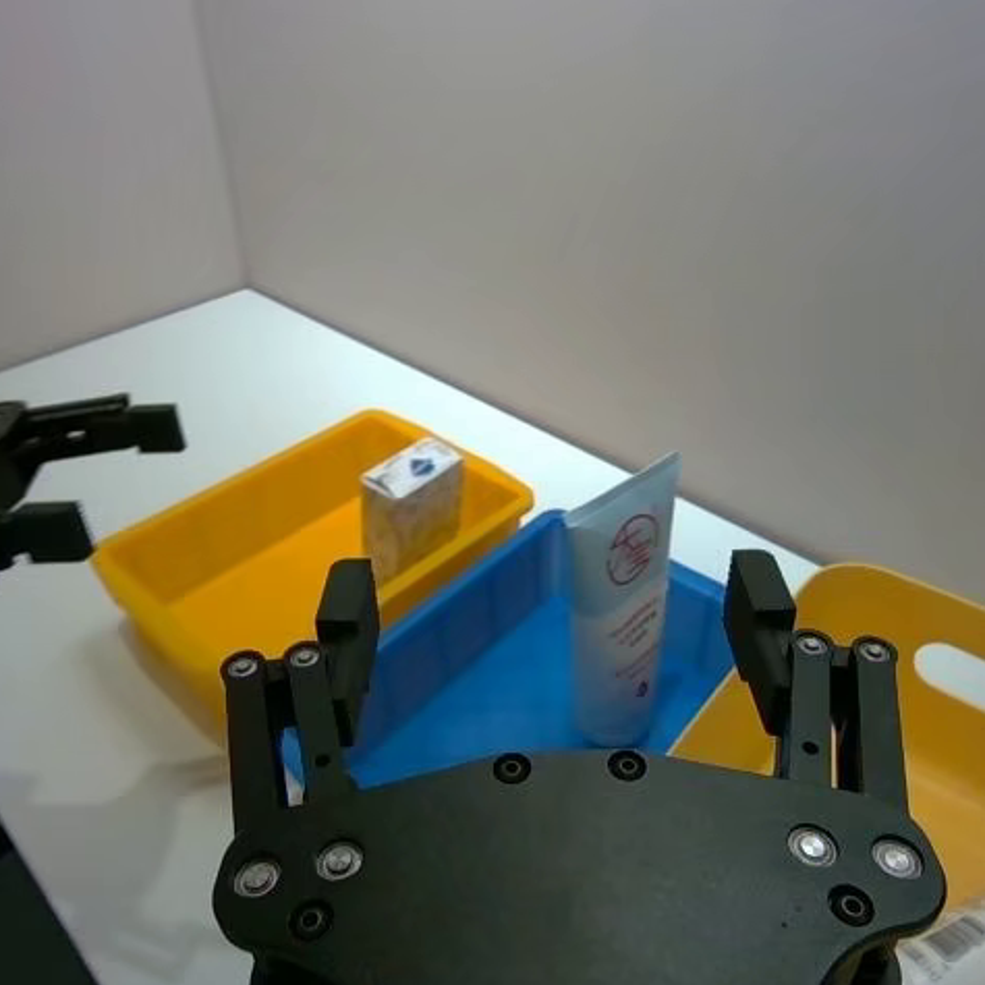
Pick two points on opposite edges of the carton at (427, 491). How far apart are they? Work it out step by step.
True span ≈ 8.4 cm
Edges: (364, 539), (465, 463)
Apparent span = sqrt((465 - 364)^2 + (539 - 463)^2) = 126 px
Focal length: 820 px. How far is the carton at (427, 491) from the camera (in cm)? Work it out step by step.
Distance from the camera = focal length * true span / apparent span = 820 * 8.4 / 126 = 54.7 cm
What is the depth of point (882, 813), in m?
0.116
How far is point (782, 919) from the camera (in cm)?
10.7
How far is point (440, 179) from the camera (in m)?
0.677
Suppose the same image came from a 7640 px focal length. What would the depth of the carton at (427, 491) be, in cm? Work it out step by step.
Distance from the camera = focal length * true span / apparent span = 7640 * 8.4 / 126 = 509.3 cm
